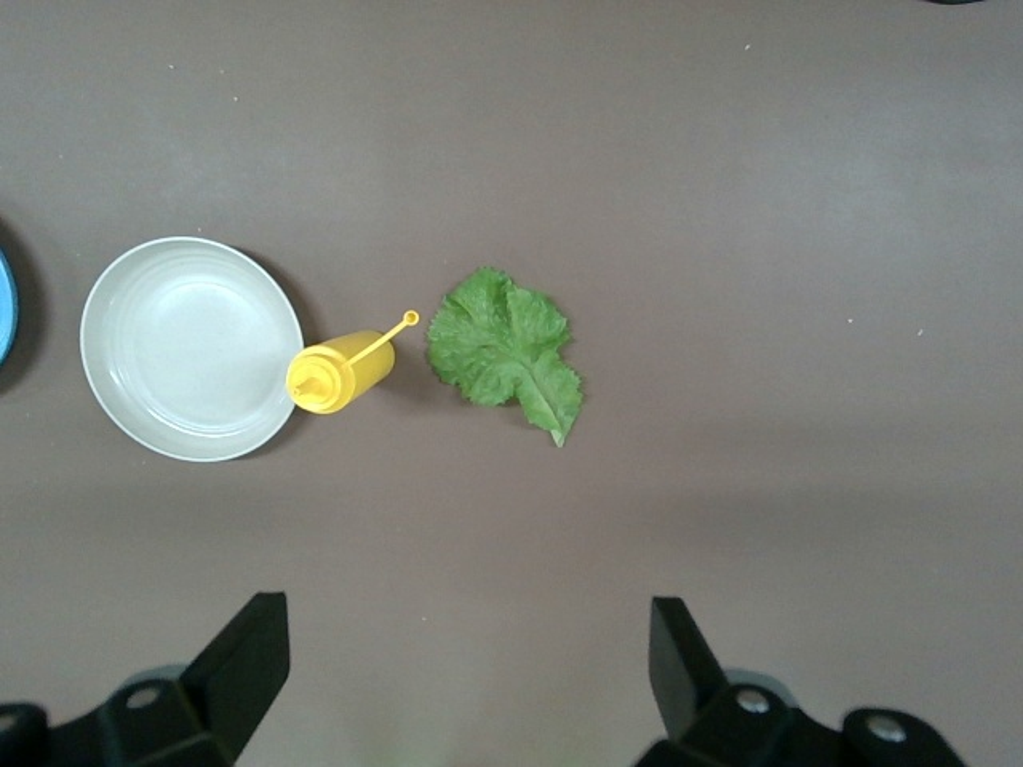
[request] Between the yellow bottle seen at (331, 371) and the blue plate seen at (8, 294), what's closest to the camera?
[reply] The yellow bottle
